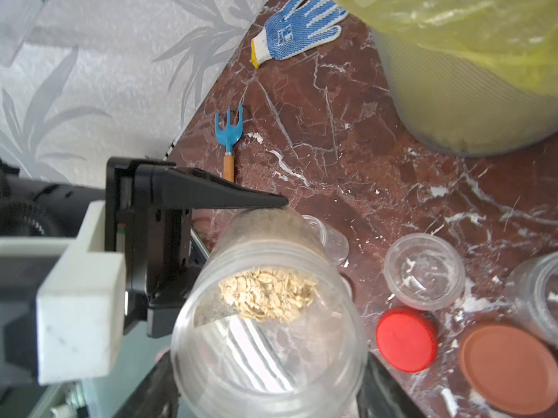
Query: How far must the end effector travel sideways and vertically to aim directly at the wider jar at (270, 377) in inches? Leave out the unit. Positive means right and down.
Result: (0.1, 0.5)
